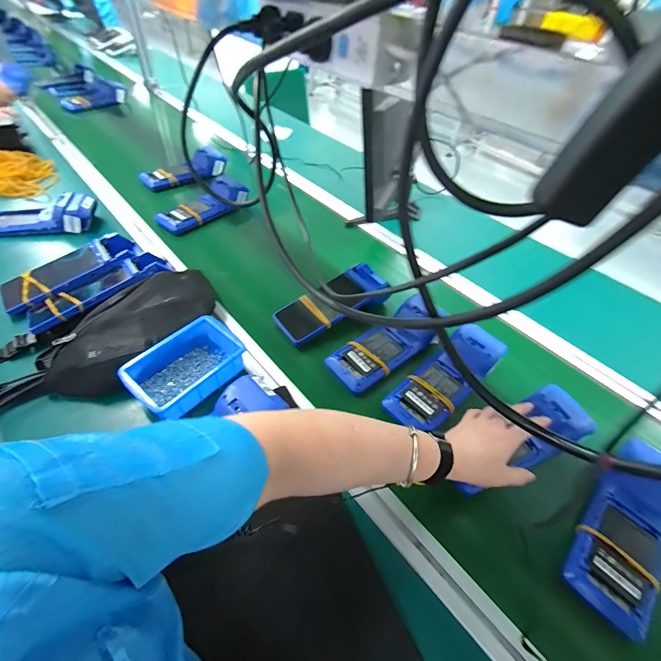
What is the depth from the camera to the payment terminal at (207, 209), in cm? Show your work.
Opposite edges: (166, 231), (242, 183)
Real size across the view ≈ 21.3 cm
Size in pixels = √((242 - 166)² + (231 - 183)²) = 90 px
Focal length ≈ 340 px
Distance = focal length · real size / size in pixels = 340 · 21.3 / 90 = 80.5 cm
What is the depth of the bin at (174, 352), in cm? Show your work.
Opposite edges: (139, 401), (230, 331)
Real size across the view ≈ 16.6 cm
Size in pixels = √((230 - 139)² + (401 - 331)²) = 115 px
Distance = focal length · real size / size in pixels = 340 · 16.6 / 115 = 49.1 cm
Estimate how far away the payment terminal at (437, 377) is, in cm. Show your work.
Opposite edges: (399, 423), (489, 333)
Real size across the view ≈ 19.6 cm
Size in pixels = √((489 - 399)² + (423 - 333)²) = 127 px
Distance = focal length · real size / size in pixels = 340 · 19.6 / 127 = 52.5 cm
